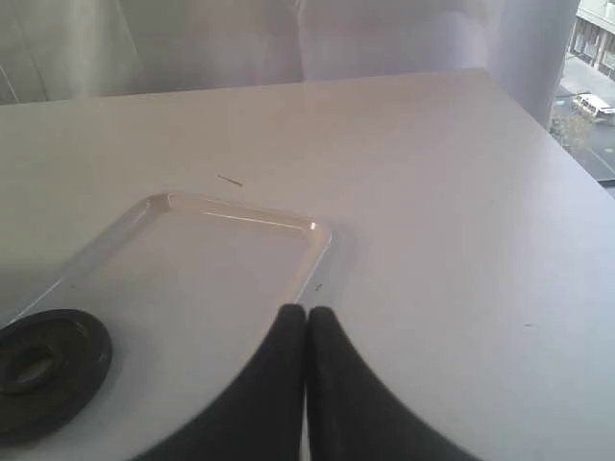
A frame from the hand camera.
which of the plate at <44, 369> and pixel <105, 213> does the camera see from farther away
pixel <105, 213>
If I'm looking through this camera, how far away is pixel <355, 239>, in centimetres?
39.1
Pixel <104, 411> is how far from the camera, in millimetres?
285
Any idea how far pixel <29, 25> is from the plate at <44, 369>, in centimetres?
54.1
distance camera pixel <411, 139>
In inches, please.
20.6
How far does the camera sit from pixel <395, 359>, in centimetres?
29.4
